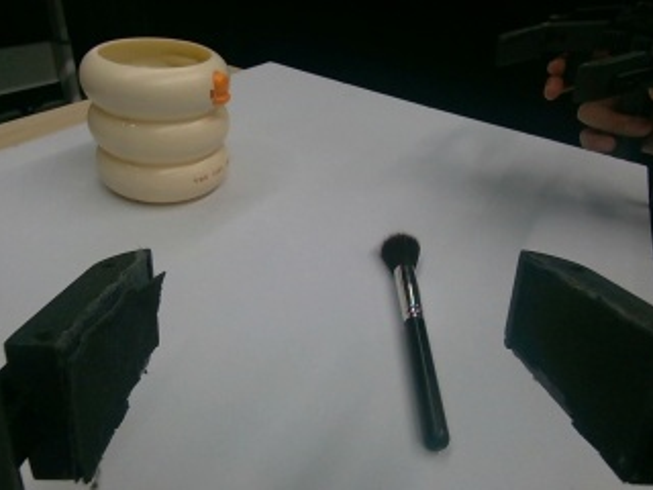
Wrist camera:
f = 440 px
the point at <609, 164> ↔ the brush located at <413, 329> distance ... 39 centimetres
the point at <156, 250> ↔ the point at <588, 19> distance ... 37 centimetres
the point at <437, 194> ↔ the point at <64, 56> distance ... 171 centimetres
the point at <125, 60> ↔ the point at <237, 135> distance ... 13 centimetres
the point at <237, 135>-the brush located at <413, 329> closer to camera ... the brush located at <413, 329>
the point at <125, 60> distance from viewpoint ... 33 centimetres
